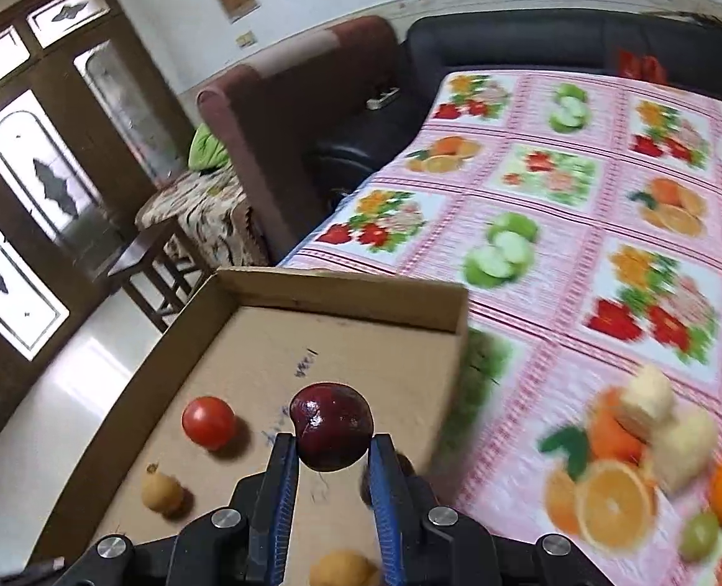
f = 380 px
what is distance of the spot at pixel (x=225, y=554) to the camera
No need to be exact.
0.06 m.
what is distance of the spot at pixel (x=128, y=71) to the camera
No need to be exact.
2.28 m.
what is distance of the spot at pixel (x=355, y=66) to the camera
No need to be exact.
1.39 m.
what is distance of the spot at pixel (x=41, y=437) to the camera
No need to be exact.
1.64 m.
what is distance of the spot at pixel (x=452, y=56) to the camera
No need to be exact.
1.27 m.
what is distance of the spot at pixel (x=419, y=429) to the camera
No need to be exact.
0.19 m.
